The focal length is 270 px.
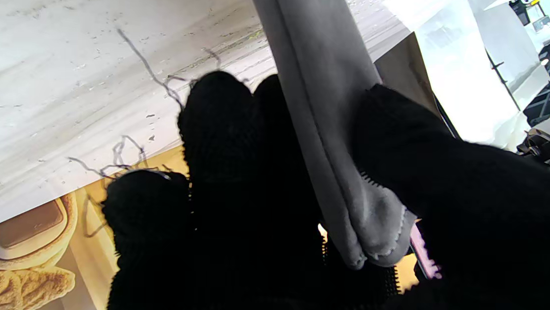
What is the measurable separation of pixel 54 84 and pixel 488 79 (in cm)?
337.1

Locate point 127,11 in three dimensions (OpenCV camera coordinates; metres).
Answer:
(-0.100, -0.097, 0.192)

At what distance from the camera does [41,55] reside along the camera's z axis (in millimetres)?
187

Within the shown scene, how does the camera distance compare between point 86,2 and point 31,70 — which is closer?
point 86,2

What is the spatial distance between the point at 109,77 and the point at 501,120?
3107mm

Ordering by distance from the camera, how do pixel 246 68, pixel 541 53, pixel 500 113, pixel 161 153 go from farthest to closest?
pixel 541 53 > pixel 500 113 > pixel 161 153 > pixel 246 68

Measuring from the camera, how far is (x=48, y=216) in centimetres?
45.4

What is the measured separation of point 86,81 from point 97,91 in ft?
0.07

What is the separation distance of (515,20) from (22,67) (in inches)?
209.74

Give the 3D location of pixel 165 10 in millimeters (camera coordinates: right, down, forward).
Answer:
(-81, -107, 210)

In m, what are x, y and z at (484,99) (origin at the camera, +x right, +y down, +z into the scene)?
(1.957, -0.512, 2.446)

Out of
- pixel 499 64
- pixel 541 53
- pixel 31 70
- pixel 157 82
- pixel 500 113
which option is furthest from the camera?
pixel 541 53

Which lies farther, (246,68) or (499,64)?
(499,64)

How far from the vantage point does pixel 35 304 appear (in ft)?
1.29

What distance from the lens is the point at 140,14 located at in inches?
7.88

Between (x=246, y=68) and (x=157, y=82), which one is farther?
(x=246, y=68)

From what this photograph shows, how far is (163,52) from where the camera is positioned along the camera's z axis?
0.26m

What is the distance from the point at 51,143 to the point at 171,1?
210 mm

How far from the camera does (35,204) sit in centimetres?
43.8

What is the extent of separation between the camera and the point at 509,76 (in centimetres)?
306.3

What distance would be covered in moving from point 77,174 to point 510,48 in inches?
181.07

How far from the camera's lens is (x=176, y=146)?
572 millimetres

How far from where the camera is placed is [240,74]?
1.319 ft
